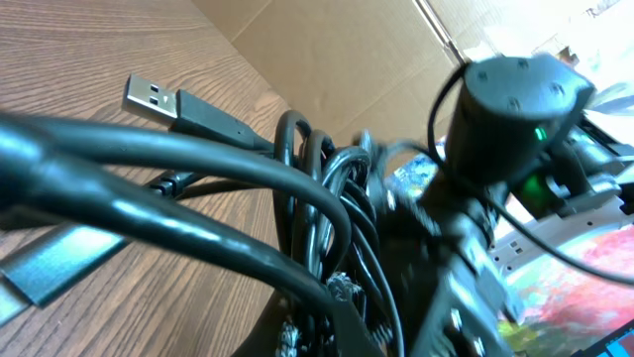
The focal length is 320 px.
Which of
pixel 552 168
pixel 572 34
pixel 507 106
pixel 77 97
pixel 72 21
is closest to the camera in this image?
pixel 507 106

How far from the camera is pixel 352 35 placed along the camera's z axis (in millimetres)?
835

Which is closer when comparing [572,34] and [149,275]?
[149,275]

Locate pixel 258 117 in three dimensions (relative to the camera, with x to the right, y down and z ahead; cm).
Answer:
(-12.3, -12.6, 66.1)

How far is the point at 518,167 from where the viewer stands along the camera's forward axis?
19.3cm

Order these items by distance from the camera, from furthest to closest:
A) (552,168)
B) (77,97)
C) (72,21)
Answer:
(72,21) > (77,97) > (552,168)

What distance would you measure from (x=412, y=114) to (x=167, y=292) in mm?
825

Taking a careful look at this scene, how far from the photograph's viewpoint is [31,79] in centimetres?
27.6

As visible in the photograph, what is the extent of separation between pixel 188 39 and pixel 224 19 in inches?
9.55

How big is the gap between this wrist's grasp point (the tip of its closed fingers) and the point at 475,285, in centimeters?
10.7

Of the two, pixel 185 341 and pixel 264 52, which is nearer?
pixel 185 341

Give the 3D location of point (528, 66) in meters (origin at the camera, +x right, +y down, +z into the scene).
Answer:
(0.122, -0.065, 0.185)

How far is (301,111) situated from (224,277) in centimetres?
67.8

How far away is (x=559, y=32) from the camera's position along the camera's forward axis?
2.717ft

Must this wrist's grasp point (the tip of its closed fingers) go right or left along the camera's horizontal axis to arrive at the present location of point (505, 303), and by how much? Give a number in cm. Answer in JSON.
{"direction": "right", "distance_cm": 10.2}

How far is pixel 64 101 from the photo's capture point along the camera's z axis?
11.44 inches

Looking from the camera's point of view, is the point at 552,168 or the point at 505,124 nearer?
the point at 505,124

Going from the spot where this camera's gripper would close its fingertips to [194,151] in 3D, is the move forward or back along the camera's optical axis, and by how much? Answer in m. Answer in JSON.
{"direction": "back", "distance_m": 0.041}

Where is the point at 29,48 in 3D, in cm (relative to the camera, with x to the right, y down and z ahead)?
(-26.8, -12.2, 29.7)

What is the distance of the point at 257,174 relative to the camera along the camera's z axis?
0.06 meters

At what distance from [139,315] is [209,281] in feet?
0.24

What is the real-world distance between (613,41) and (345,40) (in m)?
0.70

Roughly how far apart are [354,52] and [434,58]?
8.53 inches

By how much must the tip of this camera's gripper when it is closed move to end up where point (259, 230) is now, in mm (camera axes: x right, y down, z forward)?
(-74, 32, 314)

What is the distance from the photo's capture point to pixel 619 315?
50.59 inches

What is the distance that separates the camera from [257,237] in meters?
0.40

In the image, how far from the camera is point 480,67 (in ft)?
0.61
